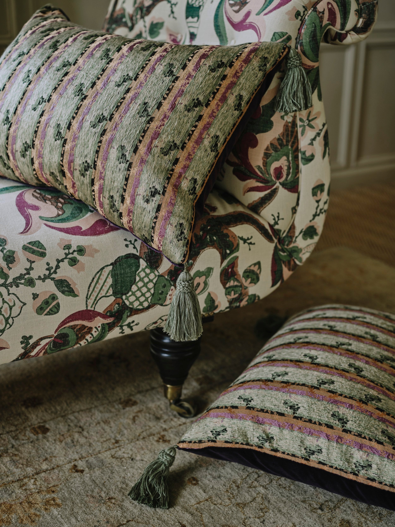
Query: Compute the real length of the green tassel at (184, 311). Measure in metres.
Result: 0.11 m
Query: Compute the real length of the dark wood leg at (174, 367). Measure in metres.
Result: 0.16 m
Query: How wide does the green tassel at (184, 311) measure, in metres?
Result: 0.05 m
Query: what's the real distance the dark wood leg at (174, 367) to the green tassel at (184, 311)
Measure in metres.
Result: 0.18 m
